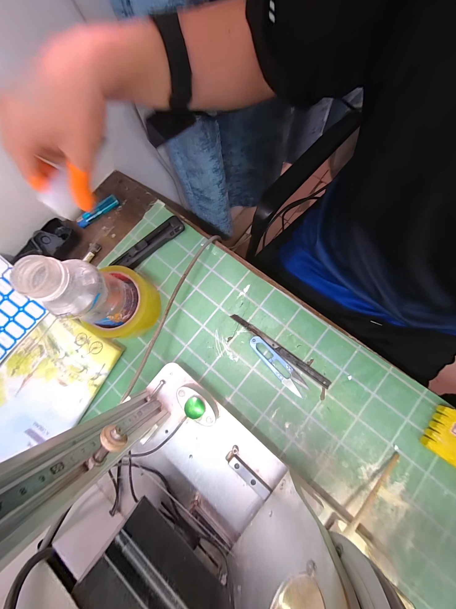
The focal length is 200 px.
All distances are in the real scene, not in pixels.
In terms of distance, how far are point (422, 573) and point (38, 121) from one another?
2.089 ft

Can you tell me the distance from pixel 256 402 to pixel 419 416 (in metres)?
0.21

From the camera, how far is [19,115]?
0.598 ft

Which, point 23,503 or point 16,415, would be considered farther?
point 16,415

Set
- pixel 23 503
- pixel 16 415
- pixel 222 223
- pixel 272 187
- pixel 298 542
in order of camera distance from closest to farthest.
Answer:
pixel 23 503 → pixel 298 542 → pixel 16 415 → pixel 272 187 → pixel 222 223

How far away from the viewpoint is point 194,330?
0.31m

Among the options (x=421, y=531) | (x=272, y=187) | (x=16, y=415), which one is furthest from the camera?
(x=272, y=187)

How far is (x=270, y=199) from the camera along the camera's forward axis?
394 mm

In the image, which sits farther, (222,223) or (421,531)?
(222,223)

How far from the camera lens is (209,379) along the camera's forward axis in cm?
29.3

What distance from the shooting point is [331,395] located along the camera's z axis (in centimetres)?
27.8

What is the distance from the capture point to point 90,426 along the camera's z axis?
0.17m

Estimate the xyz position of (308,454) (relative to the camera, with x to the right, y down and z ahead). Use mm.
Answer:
(106, 197, 266)

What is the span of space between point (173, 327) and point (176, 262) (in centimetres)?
10.6

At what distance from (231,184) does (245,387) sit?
621mm

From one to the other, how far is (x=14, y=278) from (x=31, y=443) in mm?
257

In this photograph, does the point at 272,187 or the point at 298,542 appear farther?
the point at 272,187

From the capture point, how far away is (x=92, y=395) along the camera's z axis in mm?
288

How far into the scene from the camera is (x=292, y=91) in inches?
10.37

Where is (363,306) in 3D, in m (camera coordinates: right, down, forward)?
(0.243, 0.004, 0.361)

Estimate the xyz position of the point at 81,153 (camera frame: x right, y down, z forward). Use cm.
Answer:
(-15.6, -16.1, 21.5)

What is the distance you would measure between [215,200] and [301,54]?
306 millimetres

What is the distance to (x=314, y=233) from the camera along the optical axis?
1.222ft
